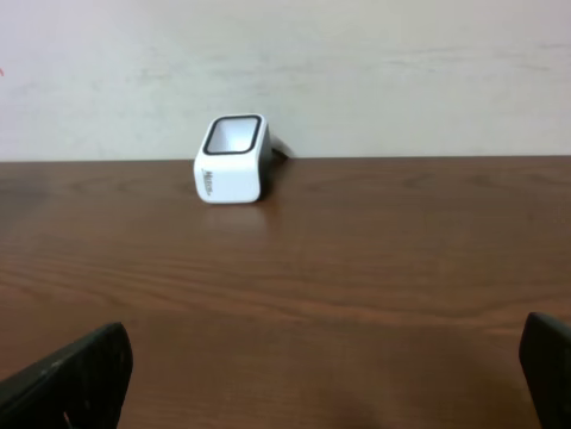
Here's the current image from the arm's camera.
<question>In gripper-forward terms, how far away is the scanner from the tips? [cm]</question>
<answer>38.8</answer>
<question>quick check: the scanner left or right of the tool tip</question>
<answer>left</answer>
